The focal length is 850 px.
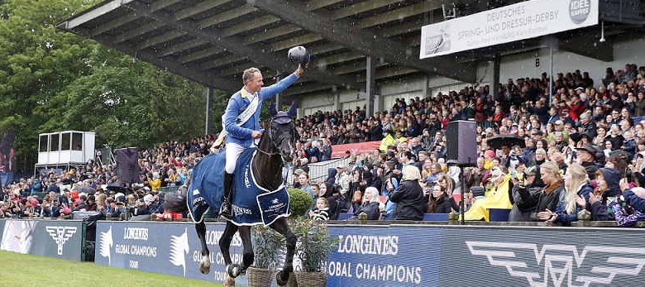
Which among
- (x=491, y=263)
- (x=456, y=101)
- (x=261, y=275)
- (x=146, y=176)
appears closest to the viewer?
(x=491, y=263)

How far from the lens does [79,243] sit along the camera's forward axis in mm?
21782

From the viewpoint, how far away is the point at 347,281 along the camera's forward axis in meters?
11.5

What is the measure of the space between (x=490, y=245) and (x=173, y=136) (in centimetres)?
4051

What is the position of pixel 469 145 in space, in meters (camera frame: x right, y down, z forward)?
(2.03, 0.03, 11.72)

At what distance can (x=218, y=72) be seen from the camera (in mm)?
39983

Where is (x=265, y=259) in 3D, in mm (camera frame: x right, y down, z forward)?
(-867, 1748, 12828)

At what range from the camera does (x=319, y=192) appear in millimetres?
16925

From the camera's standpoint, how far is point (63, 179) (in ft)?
130

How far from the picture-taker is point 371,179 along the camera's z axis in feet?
57.0

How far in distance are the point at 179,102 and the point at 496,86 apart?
23.7m

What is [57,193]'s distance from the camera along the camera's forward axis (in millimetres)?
35032

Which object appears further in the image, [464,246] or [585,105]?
[585,105]

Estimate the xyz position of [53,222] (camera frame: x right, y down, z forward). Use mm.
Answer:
(-7528, 2222, 23869)

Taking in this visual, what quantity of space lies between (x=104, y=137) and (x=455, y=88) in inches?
899

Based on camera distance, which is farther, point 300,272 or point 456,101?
point 456,101

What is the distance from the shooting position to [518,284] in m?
8.34

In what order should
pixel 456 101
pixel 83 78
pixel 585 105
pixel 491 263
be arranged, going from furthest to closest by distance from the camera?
pixel 83 78, pixel 456 101, pixel 585 105, pixel 491 263

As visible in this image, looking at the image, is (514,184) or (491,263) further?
(514,184)

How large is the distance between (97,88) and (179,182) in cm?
2037

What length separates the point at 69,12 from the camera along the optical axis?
174 feet

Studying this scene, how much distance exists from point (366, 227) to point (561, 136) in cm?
636

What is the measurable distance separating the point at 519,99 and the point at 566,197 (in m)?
15.1
